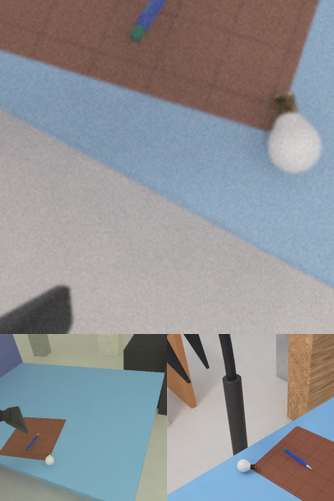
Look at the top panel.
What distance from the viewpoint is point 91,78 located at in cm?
46.4

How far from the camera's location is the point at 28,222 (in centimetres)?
115.8

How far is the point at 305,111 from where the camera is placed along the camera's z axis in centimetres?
43.3

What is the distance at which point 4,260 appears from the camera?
114.6cm

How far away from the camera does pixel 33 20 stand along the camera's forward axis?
1.584 feet

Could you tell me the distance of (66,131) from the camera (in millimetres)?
456
